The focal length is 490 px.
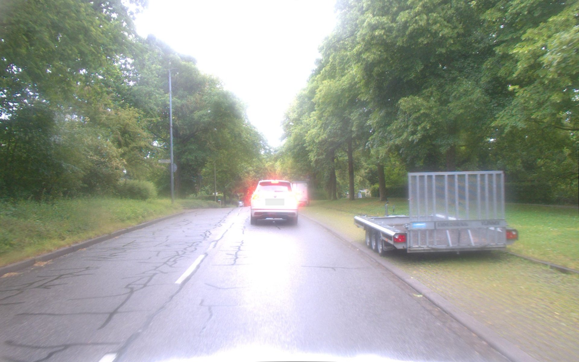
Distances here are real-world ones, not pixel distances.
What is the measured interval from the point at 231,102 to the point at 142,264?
35436 mm

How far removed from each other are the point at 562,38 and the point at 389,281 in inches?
183

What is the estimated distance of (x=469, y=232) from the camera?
10.8m

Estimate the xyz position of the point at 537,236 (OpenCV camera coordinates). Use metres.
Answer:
(5.38, 1.24, 10.76)

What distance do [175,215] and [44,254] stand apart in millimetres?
16472

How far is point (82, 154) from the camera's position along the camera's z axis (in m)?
18.4

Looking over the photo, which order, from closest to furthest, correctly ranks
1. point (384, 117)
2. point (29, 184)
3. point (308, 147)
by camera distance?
point (29, 184), point (384, 117), point (308, 147)

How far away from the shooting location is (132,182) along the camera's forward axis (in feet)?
98.6

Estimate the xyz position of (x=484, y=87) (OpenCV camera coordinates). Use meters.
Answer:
(7.58, -3.43, 19.44)

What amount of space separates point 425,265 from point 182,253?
17.0 feet

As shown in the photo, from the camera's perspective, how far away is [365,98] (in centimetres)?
2211

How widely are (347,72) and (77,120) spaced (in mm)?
14261

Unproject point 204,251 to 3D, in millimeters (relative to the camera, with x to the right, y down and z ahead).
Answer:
(-2010, 1552, 10866)

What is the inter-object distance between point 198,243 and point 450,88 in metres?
12.4

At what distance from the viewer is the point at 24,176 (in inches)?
647

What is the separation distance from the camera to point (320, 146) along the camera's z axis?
98.2ft

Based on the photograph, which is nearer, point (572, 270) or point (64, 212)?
point (572, 270)

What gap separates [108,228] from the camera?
1588 cm

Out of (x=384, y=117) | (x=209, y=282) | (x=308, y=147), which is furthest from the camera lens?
(x=308, y=147)

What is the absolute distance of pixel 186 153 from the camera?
151ft

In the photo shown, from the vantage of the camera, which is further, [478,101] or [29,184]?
[478,101]

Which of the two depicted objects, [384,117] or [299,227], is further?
[384,117]

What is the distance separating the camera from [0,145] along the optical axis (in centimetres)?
1687
